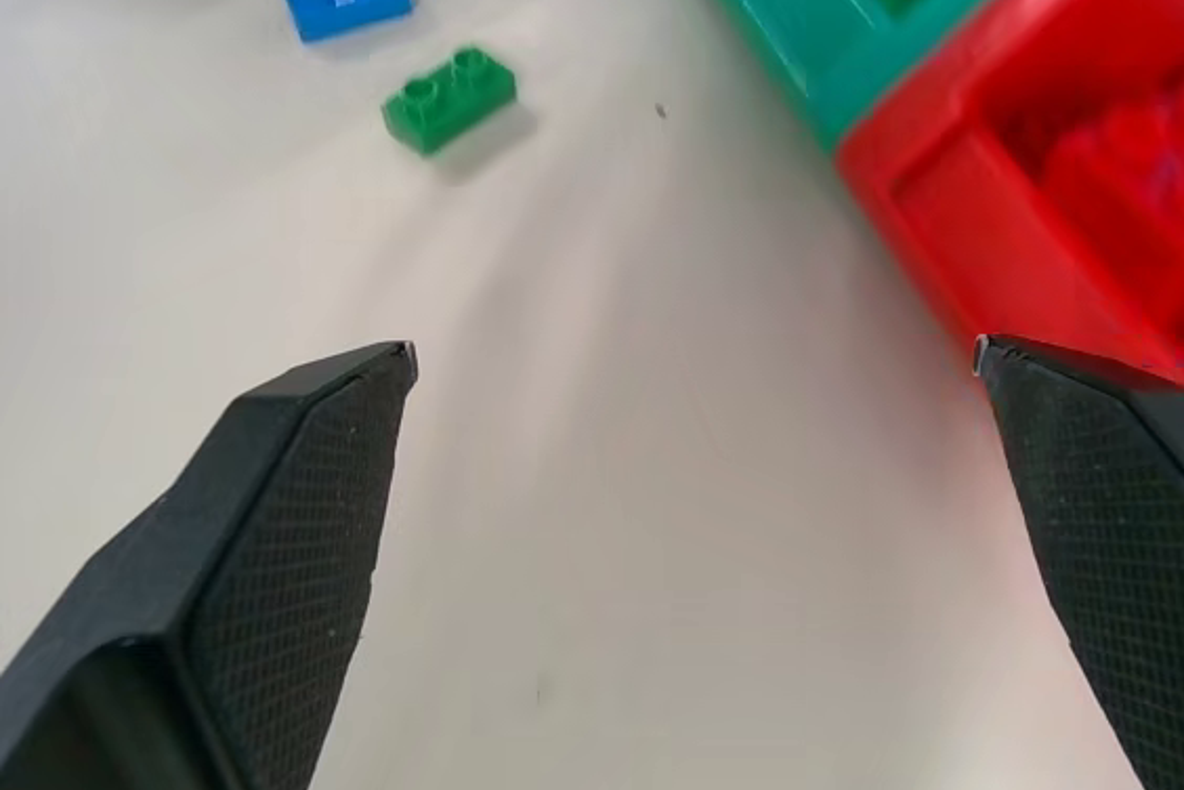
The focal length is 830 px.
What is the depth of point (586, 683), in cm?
14.8
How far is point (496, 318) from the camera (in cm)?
19.5
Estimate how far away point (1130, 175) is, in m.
0.135
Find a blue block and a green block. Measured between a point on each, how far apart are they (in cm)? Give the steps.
Blue block: at (332, 5), depth ≈ 22.4 cm
Green block: at (441, 101), depth ≈ 20.7 cm
Difference across the image ≈ 4.6 cm
Depth difference = 22.4 - 20.7 = 1.7 cm
Total distance = √(difference across the image² + depth difference²) = √(4.6² + 1.7²) = 4.9 cm
